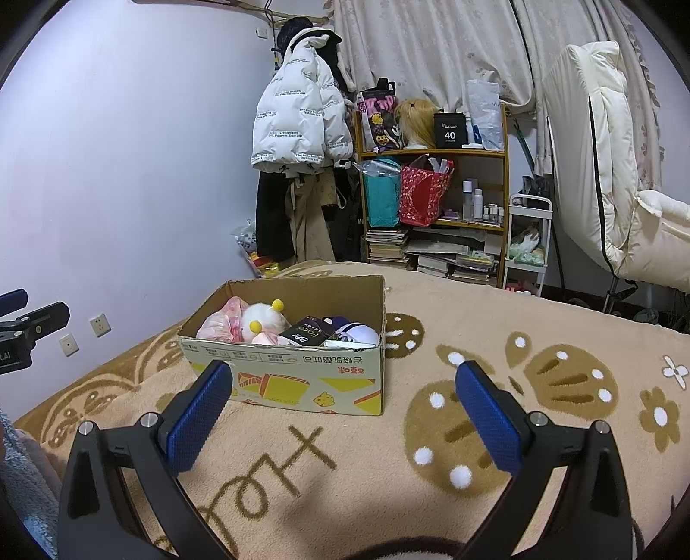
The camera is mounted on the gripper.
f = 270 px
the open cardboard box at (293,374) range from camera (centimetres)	26
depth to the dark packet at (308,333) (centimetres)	31
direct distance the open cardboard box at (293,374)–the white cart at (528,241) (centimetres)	114
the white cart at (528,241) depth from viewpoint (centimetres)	95
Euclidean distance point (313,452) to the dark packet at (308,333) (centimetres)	14
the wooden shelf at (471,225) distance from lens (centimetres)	105
